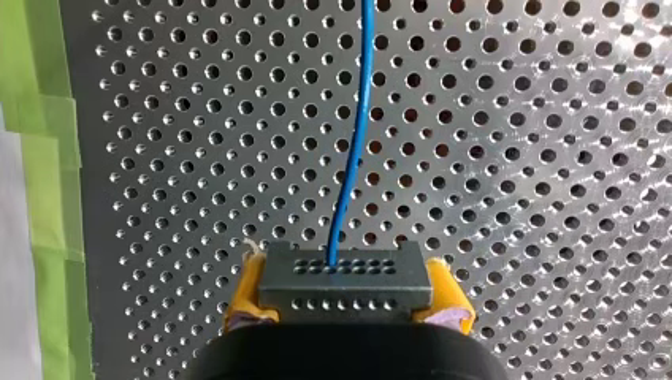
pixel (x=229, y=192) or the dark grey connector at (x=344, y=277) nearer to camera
That would be the dark grey connector at (x=344, y=277).
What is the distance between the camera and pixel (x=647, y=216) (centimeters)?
It's about 28.3 cm away.
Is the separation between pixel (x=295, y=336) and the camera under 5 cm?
no
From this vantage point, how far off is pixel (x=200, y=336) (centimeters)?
Looks like 34.7 cm.
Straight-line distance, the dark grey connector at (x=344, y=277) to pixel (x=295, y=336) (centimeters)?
About 3.2 cm, straight-line.
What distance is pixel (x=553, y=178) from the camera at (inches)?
Somewhere near 11.1 in.
